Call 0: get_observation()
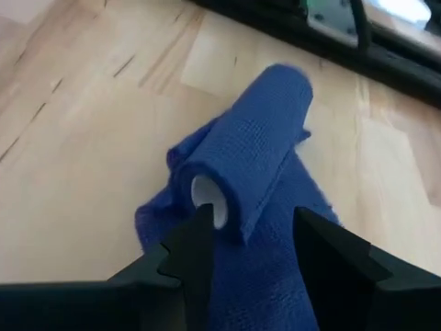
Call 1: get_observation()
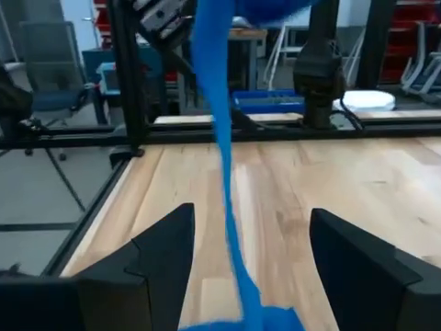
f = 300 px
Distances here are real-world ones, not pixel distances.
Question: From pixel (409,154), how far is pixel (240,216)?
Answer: 35.0 cm

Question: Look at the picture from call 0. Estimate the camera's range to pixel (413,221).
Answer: 17.2 cm

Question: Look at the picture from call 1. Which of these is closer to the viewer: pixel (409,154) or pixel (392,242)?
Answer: pixel (392,242)

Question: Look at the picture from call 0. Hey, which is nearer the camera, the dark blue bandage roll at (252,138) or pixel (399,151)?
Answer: the dark blue bandage roll at (252,138)

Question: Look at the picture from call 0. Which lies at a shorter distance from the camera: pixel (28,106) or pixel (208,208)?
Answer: pixel (208,208)

